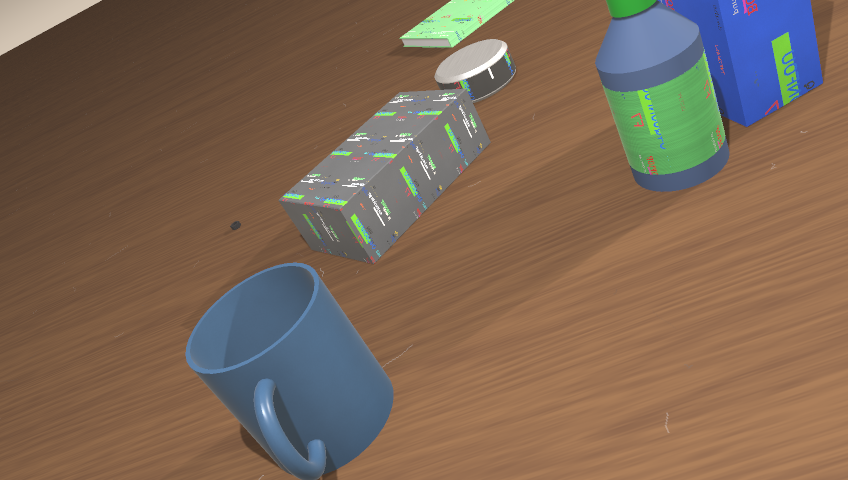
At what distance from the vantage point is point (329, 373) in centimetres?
39.6

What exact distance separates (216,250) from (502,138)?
323 millimetres

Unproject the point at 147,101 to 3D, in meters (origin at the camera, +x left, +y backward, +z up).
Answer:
(0.593, -1.509, 0.297)

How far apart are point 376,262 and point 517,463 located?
254mm

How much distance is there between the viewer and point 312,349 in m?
0.387

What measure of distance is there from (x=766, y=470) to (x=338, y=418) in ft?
0.729

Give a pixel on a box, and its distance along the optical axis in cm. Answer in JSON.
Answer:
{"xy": [386, 174], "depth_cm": 58.0}

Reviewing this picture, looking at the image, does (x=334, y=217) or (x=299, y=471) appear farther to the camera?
(x=334, y=217)

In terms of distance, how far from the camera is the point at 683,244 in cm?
44.0

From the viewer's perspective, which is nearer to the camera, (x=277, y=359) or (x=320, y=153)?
(x=277, y=359)

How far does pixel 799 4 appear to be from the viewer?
0.472 metres

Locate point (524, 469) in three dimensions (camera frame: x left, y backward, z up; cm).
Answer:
(-5.2, -36.1, -11.8)

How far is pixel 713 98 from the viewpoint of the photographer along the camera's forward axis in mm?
461

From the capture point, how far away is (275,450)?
1.173 feet

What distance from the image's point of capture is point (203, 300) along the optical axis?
26.27 inches

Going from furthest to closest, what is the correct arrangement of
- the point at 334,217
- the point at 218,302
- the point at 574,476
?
1. the point at 334,217
2. the point at 218,302
3. the point at 574,476

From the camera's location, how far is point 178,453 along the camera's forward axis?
499 mm

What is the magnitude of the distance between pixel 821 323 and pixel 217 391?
1.048 feet
